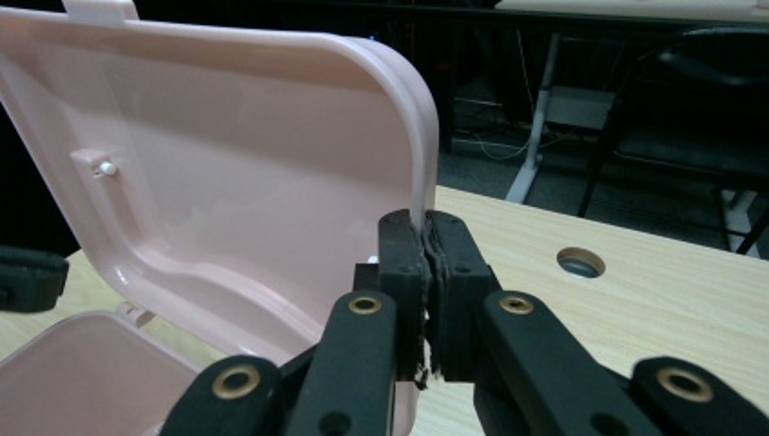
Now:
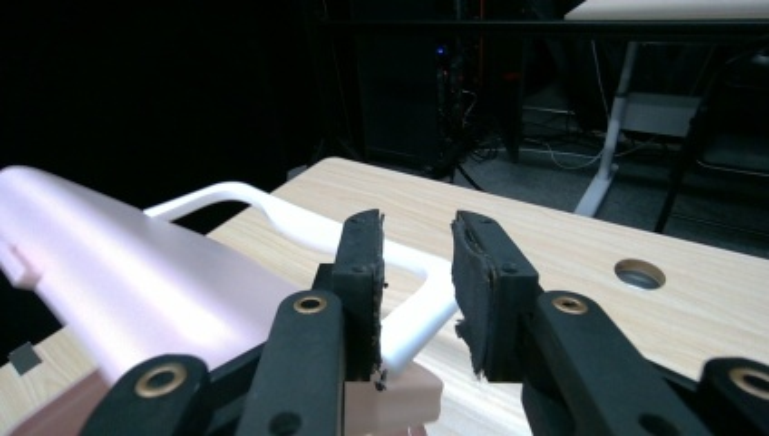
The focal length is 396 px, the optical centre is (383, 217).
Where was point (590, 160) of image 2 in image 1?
[517, 151]
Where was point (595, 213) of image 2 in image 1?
[524, 201]
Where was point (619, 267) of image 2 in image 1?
[560, 256]
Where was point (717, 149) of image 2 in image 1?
[630, 140]
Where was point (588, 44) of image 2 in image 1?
[514, 36]
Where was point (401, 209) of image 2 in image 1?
hidden
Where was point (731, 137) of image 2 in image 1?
[641, 129]
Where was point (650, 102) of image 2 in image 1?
[570, 95]
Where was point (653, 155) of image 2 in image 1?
[572, 146]
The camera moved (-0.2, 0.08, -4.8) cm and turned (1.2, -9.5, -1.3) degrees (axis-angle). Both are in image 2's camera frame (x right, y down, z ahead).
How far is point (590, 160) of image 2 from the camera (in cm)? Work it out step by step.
Same point in image 1: (517, 151)
Lens distortion: small
Corrected for the turn = (517, 151) rotated by (-1.2, 9.5, 1.3) degrees = (596, 159)
Shift in x = 596 - 590 = 6 px, too small to triangulate
Depth by eye: about 186.6 cm
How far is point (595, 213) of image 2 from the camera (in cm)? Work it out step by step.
Same point in image 1: (524, 201)
Lens distortion: small
Corrected for the turn = (524, 201) rotated by (-1.2, 9.5, 1.3) degrees = (604, 213)
Shift in x = 604 - 595 = 9 px, too small to triangulate
Depth by eye: about 154.6 cm
